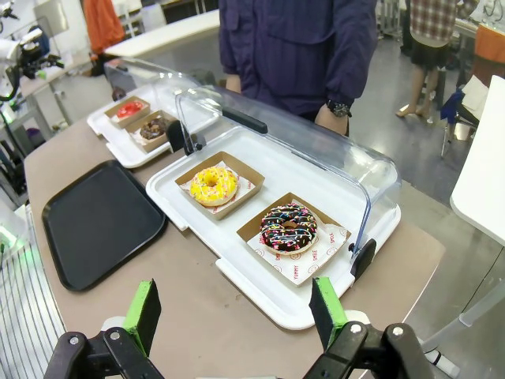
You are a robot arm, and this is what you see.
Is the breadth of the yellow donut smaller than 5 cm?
no
